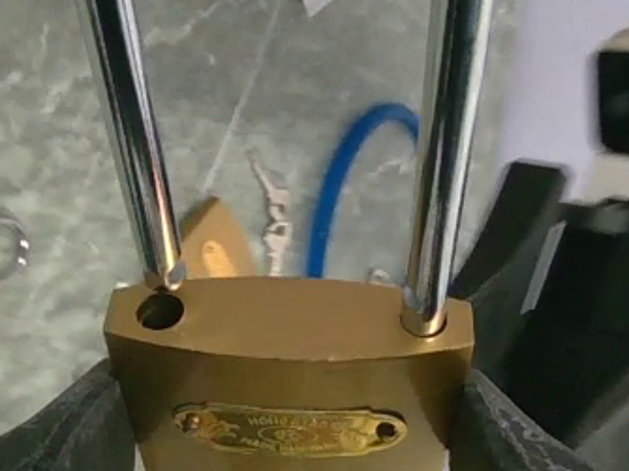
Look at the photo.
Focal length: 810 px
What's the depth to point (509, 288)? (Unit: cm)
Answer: 25.6cm
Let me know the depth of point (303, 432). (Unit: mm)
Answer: 128mm
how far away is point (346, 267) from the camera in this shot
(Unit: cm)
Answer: 59.3cm
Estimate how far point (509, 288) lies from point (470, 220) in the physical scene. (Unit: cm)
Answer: 53.4cm
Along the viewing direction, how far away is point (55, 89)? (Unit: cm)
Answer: 36.1cm
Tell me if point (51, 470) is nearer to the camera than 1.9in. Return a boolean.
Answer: false
